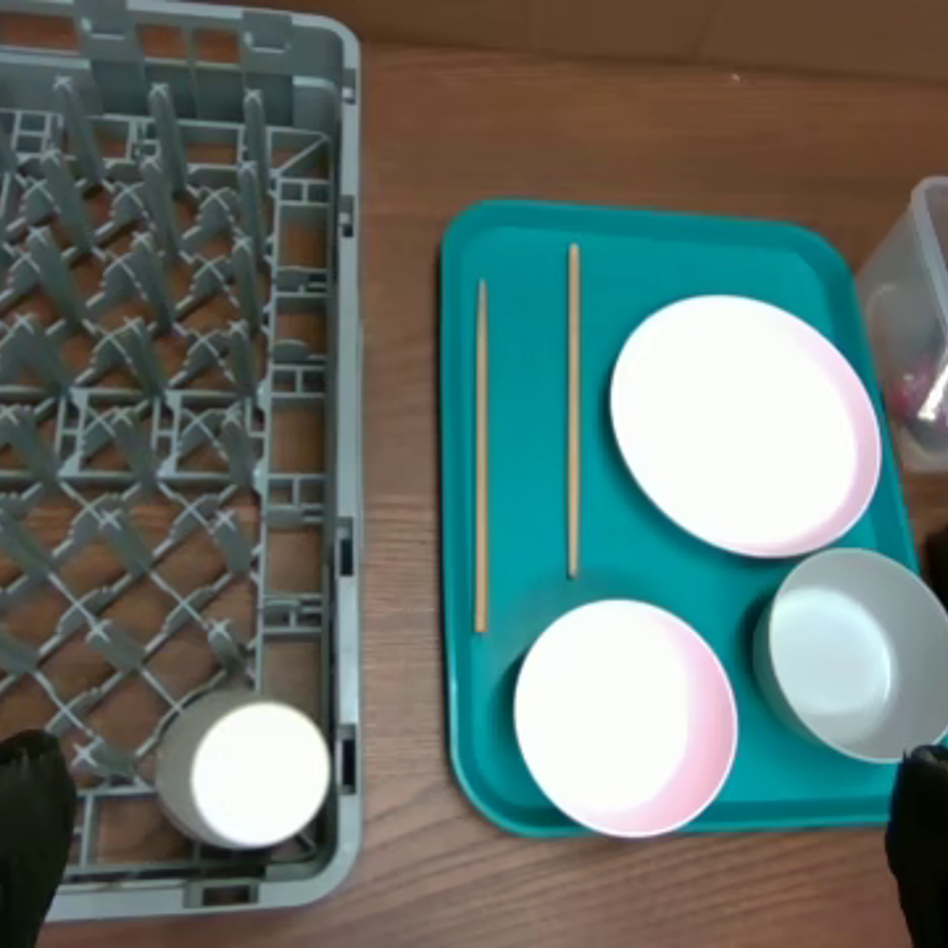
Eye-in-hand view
**Should the operator aim the camera further left or right to frame the teal plastic serving tray at [659, 259] in the middle?**
right

**Measured horizontally, which side edge of the photo is a longer distance from the teal plastic serving tray at [659, 259]: right or left?**
left

